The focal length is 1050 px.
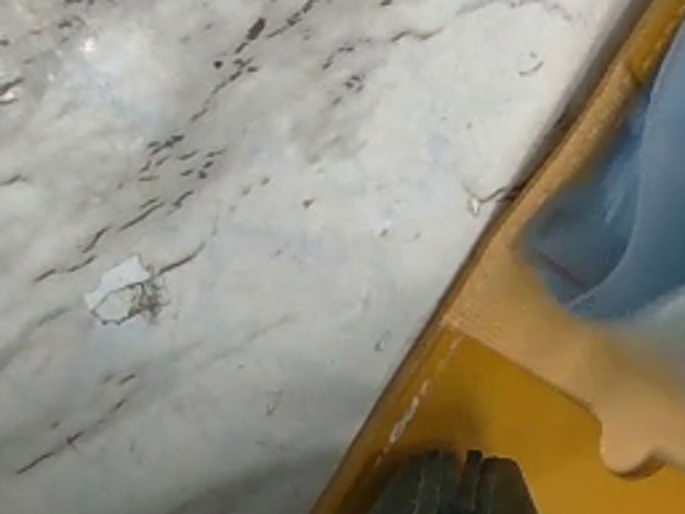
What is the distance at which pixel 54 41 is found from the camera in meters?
0.10

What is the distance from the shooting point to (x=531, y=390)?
156mm

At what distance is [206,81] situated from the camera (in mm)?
113

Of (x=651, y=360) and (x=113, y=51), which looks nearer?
(x=113, y=51)

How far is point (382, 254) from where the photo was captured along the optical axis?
13.5 cm

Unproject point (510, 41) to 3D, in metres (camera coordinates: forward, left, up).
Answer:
(0.135, -0.022, 0.028)

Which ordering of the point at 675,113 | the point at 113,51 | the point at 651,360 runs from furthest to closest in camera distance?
the point at 651,360, the point at 675,113, the point at 113,51

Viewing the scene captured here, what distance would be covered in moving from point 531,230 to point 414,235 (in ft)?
0.06

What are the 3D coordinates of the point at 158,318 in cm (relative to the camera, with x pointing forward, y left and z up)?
(11.9, 2.0, -0.7)

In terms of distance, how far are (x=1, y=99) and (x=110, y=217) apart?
16mm

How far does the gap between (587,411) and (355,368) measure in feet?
0.15

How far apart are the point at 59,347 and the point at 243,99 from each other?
3.2 centimetres

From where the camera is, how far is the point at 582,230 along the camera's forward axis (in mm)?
148

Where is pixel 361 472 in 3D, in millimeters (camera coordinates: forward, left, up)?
(144, -3, -30)

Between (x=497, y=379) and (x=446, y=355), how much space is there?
0.01 metres

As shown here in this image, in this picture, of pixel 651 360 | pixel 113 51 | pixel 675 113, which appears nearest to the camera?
pixel 113 51

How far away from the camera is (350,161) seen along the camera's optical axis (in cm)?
12.7

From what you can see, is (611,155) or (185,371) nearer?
(185,371)

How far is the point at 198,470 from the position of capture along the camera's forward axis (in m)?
0.13

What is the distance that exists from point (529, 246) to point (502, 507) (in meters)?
0.04

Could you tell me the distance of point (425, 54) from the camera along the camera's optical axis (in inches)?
5.04

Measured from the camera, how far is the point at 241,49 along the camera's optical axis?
0.375 feet
